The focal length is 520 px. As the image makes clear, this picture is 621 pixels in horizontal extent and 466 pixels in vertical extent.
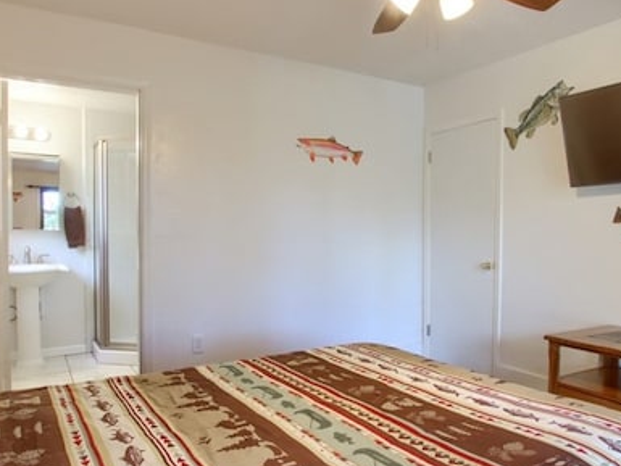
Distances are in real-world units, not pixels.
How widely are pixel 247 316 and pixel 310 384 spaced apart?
1.91 metres

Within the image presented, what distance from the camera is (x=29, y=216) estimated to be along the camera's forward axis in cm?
501

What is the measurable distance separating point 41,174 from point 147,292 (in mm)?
2336

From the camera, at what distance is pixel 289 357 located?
228 centimetres

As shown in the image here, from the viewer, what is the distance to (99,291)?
5.07 meters

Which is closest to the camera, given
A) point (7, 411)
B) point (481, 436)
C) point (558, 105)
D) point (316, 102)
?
point (481, 436)

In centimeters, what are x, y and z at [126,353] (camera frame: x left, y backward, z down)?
(159, -471, 107)

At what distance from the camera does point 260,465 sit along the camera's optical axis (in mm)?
1179

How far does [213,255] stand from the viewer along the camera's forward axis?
3.60 meters

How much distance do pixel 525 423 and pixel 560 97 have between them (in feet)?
8.08

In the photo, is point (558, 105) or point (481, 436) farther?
point (558, 105)

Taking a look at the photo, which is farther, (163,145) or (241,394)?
(163,145)

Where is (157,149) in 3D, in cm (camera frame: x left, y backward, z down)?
(95, -346, -52)

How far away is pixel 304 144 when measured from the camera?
394cm

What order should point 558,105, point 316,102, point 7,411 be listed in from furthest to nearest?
point 316,102, point 558,105, point 7,411

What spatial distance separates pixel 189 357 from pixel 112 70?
1.84 meters

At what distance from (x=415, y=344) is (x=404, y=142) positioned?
67.1 inches

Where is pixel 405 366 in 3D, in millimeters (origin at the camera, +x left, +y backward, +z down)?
(-378, -2008, 529)

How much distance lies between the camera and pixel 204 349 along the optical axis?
3.54m

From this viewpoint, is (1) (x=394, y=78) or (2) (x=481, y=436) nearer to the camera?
(2) (x=481, y=436)

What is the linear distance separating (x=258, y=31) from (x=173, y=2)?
556mm

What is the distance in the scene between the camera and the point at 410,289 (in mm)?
4341

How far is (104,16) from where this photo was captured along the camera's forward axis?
325 cm
